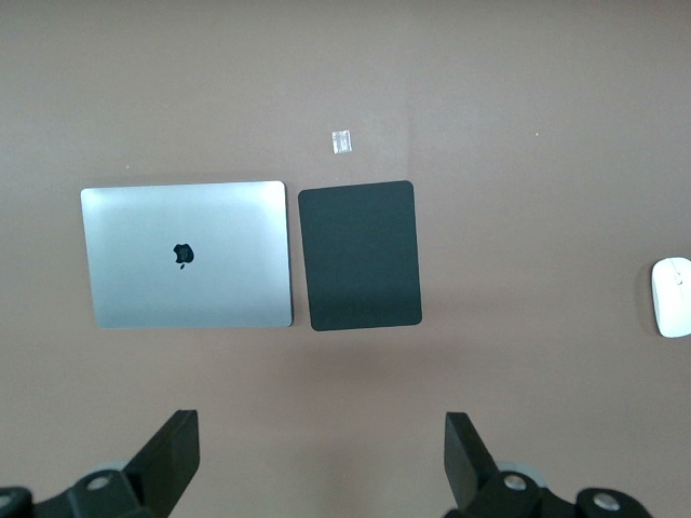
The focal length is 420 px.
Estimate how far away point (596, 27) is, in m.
0.539
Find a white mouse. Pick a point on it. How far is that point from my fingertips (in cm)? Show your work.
Where the fingertips would meet: pixel (322, 421), depth ≈ 16.4 cm
White mouse: pixel (671, 272), depth ≈ 56.4 cm
Forward = object depth − fingertip depth = 56.4 − 16.4 = 40.0 cm
Right of the fingertips ≈ 44.8 cm
Down from the fingertips ≈ -5.0 cm
Straight-line distance = √(forward² + right² + down²) = √(40.0² + 44.8² + (-5.0)²) = 60.3 cm
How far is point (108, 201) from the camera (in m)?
0.603
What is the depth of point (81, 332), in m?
0.645
